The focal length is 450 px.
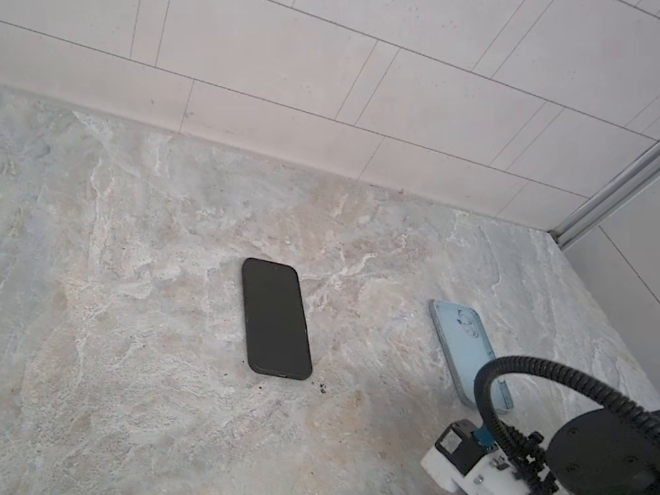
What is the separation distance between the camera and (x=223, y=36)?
24.68 inches

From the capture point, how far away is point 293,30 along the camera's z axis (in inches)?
25.69

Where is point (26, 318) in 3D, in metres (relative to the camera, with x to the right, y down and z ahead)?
(-0.286, 0.062, 0.363)

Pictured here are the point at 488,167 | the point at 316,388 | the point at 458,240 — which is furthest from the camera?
the point at 488,167

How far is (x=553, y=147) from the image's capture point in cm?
92.5

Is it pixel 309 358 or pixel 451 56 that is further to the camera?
pixel 451 56

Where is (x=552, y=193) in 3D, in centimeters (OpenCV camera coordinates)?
(38.7, -8.6, 100.1)

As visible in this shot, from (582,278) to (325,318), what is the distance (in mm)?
664

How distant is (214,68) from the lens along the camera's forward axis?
2.134 feet

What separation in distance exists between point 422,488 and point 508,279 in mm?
445

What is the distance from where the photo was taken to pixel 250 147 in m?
0.75

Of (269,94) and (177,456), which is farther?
(269,94)

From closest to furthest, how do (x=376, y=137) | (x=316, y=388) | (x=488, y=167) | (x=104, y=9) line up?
(x=316, y=388)
(x=104, y=9)
(x=376, y=137)
(x=488, y=167)

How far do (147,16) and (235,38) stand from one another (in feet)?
0.41

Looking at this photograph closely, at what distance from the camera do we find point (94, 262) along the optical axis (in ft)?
1.46

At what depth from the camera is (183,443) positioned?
375 mm

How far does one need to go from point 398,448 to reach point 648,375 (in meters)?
0.60

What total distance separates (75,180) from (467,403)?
1.801 ft

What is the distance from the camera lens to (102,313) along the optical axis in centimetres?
41.1

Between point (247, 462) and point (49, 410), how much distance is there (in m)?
0.19

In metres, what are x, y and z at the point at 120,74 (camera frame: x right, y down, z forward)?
(-0.301, -0.237, 0.611)

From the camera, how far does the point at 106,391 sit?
1.195 ft

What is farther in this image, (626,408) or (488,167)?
(488,167)
